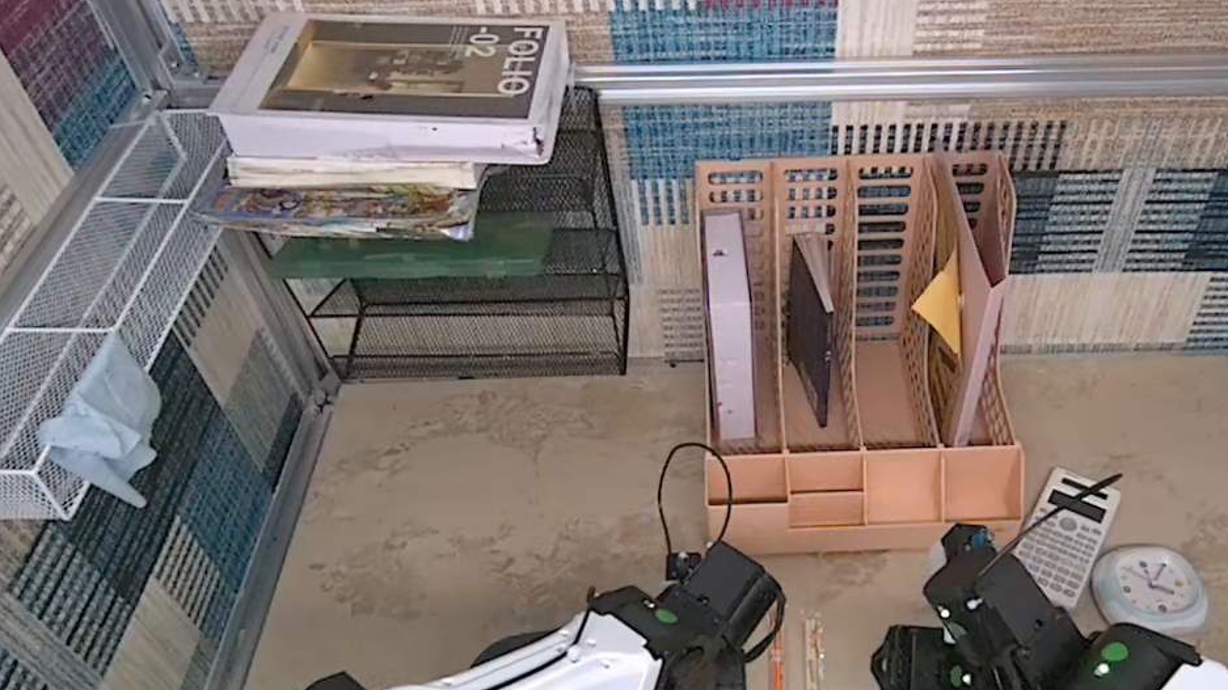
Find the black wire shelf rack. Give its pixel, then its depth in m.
(573, 321), 1.222 m
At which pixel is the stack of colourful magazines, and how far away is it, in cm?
(279, 198), 84.0 cm
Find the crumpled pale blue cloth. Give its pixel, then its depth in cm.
(106, 431), 67.6 cm
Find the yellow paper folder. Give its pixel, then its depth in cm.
(937, 304), 91.9 cm
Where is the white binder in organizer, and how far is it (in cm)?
(726, 270), 103.9 cm
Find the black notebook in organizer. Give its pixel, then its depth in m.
(809, 275), 1.070 m
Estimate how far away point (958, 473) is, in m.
1.042
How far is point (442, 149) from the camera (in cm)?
83.3
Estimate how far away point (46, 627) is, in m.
0.801
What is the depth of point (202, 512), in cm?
103.0
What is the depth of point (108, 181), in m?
0.844
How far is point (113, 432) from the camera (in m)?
0.677
